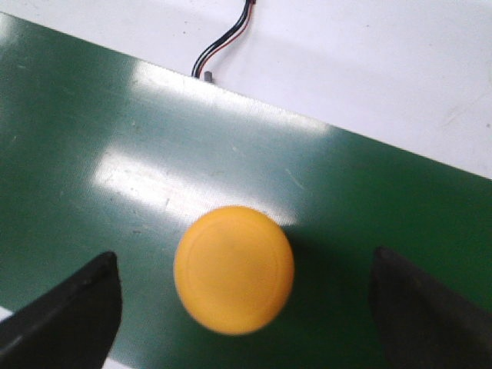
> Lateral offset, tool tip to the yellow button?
0.6 cm to the left
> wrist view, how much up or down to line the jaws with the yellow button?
0.4 cm up
